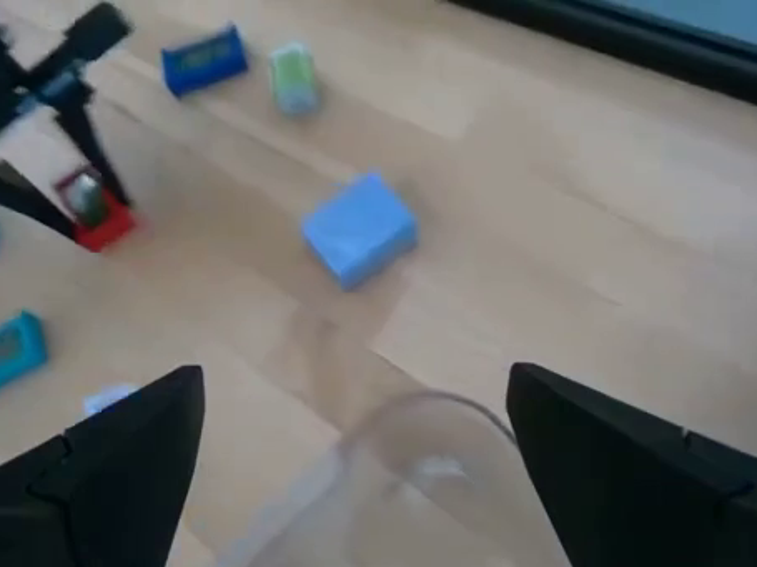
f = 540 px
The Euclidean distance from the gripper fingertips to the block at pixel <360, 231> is 0.206 meters.
